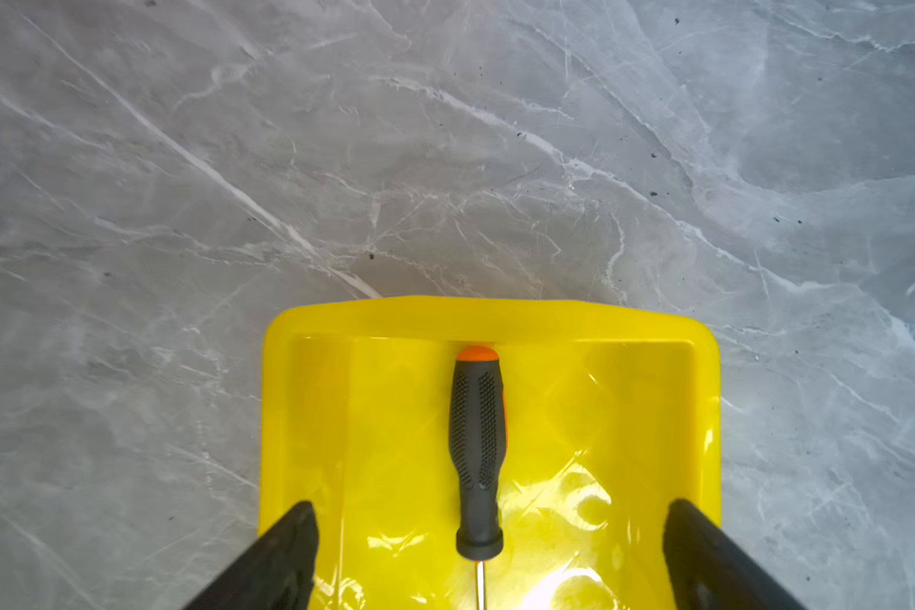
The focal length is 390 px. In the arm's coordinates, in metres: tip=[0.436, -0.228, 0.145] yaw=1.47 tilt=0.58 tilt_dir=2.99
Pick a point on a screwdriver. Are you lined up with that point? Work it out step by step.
Screwdriver: at (478, 427)
Going straight down, the gripper lands at: (487, 437)
Offset right in the image ≈ -0.004 m
Offset up in the image ≈ 0.005 m
Image right, in the arm's axes = (cos(yaw), sin(yaw)) = (cos(1.47), sin(1.47)) = (0.101, 0.995)
Image up, in the arm's axes = (-sin(yaw), cos(yaw)) = (-0.995, 0.101)
Move = offset right × image right + offset up × image up = -0.004 × (0.101, 0.995) + 0.005 × (-0.995, 0.101) = (-0.005, -0.003) m
Target = tip + move = (0.436, -0.228) + (-0.005, -0.003) = (0.431, -0.231) m
Distance to move = √((-0.005)² + (-0.003)²) = 0.006 m
Lined up (within 0.02 m)? 0.006 < 0.02, so yes
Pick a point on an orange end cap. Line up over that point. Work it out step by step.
Orange end cap: at (478, 354)
Going straight down, the gripper lands at: (487, 437)
Offset right in the image ≈ -0.005 m
Offset up in the image ≈ 0.038 m
Image right, in the arm's axes = (cos(yaw), sin(yaw)) = (cos(1.47), sin(1.47)) = (0.101, 0.995)
Image up, in the arm's axes = (-sin(yaw), cos(yaw)) = (-0.995, 0.101)
Move = offset right × image right + offset up × image up = -0.005 × (0.101, 0.995) + 0.038 × (-0.995, 0.101) = (-0.038, -0.001) m
Target = tip + move = (0.436, -0.228) + (-0.038, -0.001) = (0.398, -0.229) m
Distance to move = √((-0.038)² + (-0.001)²) = 0.038 m
Already lined up (within 0.02 m)? 0.038 ≥ 0.02, so no
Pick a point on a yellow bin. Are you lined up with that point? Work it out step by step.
Yellow bin: at (610, 373)
Going straight down, the gripper lands at: (487, 437)
Offset right in the image ≈ 0.070 m
Offset up in the image ≈ 0.026 m
Image right, in the arm's axes = (cos(yaw), sin(yaw)) = (cos(1.47), sin(1.47)) = (0.101, 0.995)
Image up, in the arm's axes = (-sin(yaw), cos(yaw)) = (-0.995, 0.101)
Move = offset right × image right + offset up × image up = 0.070 × (0.101, 0.995) + 0.026 × (-0.995, 0.101) = (-0.019, 0.072) m
Target = tip + move = (0.436, -0.228) + (-0.019, 0.072) = (0.417, -0.156) m
Distance to move = √((-0.019)² + 0.072²) = 0.074 m
Lined up (within 0.02 m)? 0.074 ≥ 0.02, so no
